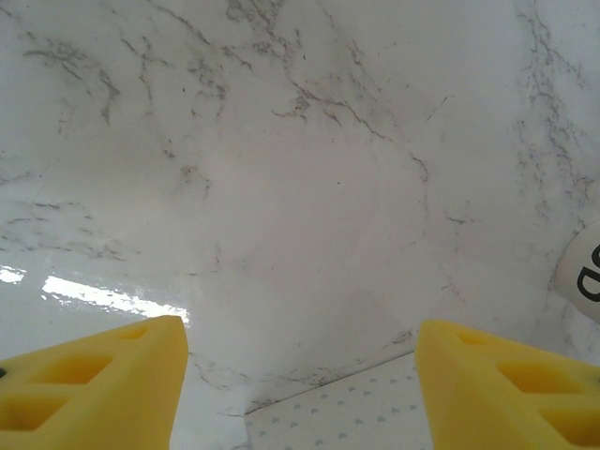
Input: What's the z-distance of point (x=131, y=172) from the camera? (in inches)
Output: 5
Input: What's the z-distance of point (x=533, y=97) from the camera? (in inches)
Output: 7
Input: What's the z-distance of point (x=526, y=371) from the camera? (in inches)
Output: 3
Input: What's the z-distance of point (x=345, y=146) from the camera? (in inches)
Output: 6
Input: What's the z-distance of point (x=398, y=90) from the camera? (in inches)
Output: 6
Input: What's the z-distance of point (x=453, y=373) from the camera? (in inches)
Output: 3
